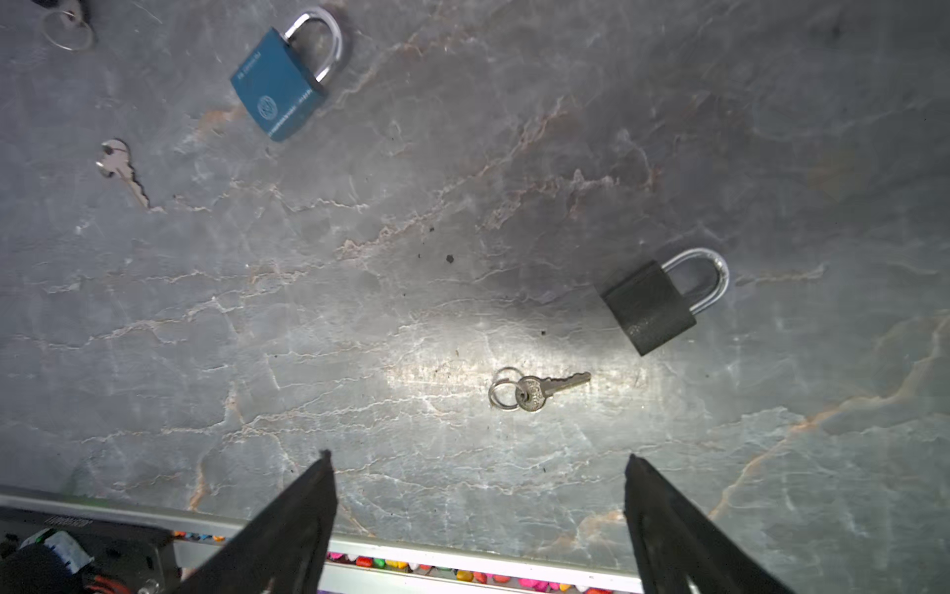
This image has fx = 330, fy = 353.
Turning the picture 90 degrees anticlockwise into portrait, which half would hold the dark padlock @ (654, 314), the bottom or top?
Top
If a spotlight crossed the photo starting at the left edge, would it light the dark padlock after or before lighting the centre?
After
